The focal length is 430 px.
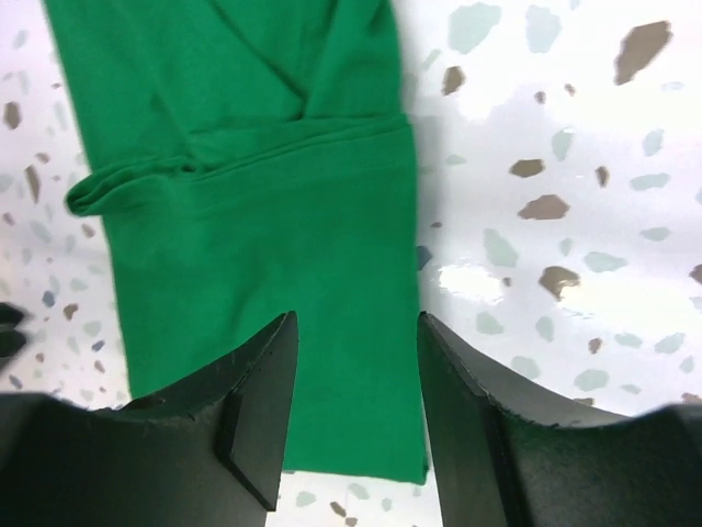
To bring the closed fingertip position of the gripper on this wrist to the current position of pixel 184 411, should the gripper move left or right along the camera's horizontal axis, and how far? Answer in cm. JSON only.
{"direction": "left", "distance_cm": 2.6}

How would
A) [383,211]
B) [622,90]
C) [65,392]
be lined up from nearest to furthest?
[622,90], [383,211], [65,392]

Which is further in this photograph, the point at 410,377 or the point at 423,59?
the point at 410,377

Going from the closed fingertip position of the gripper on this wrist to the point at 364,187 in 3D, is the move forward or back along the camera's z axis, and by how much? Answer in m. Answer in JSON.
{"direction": "forward", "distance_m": 0.068}

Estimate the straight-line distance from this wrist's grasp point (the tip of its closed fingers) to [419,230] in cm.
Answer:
8.8

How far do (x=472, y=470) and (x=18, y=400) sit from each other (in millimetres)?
67

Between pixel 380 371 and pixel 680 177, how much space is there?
0.566 ft

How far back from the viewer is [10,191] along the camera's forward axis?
12.12 inches

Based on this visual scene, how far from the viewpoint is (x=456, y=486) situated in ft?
0.284

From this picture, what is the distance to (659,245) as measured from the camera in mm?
189

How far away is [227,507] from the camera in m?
0.073

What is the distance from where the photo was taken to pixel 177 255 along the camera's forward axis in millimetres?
263

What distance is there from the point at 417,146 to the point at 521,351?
0.118 meters

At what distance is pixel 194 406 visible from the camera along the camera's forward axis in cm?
6.9

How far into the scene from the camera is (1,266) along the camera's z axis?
1.106 ft

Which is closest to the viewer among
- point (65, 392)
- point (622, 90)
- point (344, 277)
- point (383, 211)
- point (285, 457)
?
point (622, 90)

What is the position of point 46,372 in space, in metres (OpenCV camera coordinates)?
(-0.267, 0.087, 0.363)

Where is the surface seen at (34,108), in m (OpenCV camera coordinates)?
(-0.211, -0.105, 0.276)

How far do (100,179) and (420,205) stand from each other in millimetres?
186

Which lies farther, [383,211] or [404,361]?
[404,361]

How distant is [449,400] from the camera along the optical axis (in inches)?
3.71

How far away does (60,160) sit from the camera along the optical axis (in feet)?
0.929

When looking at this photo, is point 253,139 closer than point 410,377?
Yes

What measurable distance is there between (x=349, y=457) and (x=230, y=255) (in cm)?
15.0

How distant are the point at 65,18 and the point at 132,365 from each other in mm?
219

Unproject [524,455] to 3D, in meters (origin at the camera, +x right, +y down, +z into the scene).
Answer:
(0.020, 0.022, 0.051)

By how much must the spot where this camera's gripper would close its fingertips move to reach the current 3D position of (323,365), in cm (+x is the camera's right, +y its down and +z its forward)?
(-2.1, 4.0, 11.3)
